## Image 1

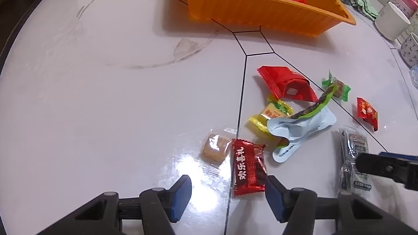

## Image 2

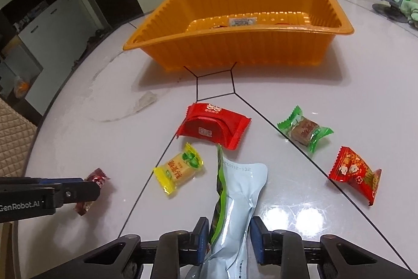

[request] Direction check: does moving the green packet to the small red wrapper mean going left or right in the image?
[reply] left
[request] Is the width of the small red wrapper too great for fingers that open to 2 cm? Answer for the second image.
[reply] Yes
